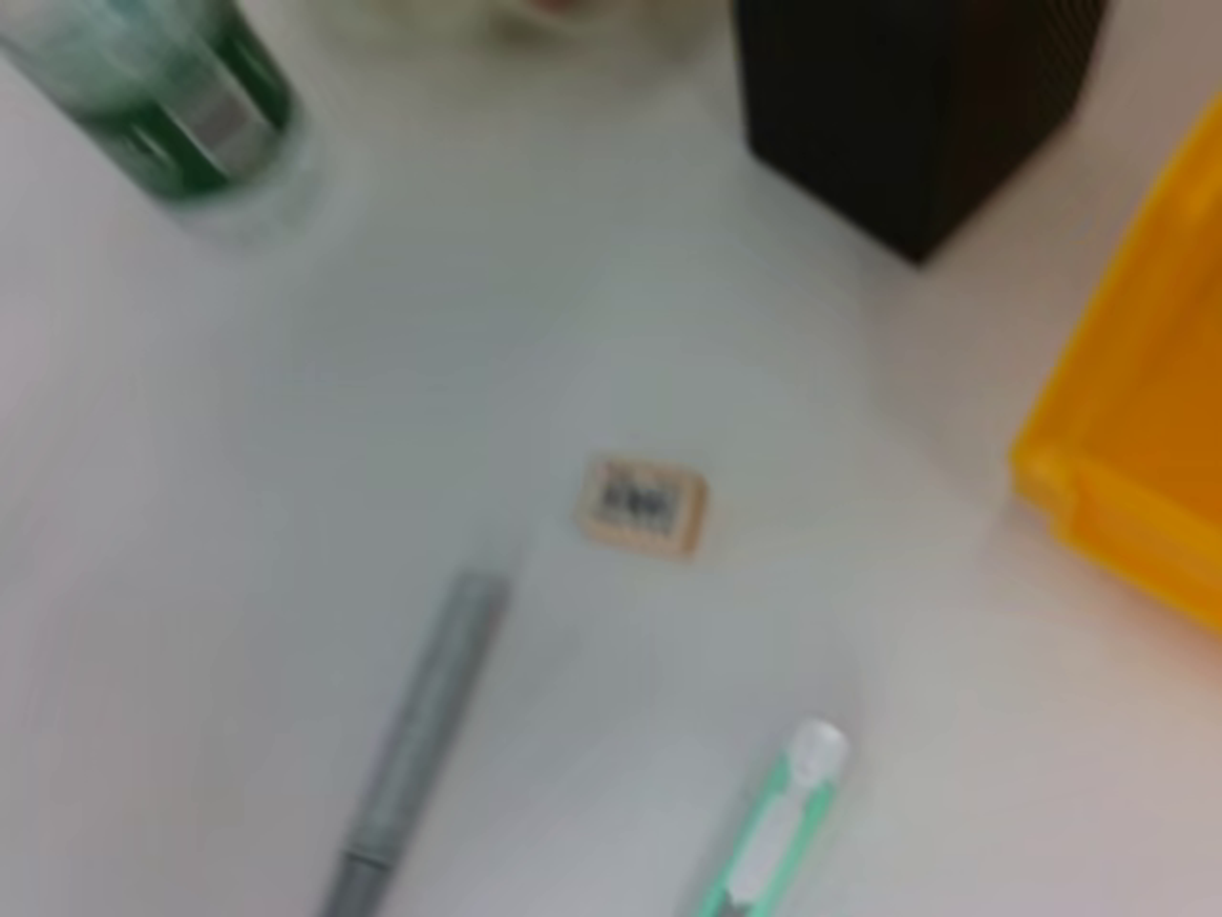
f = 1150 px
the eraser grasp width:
3.5cm.
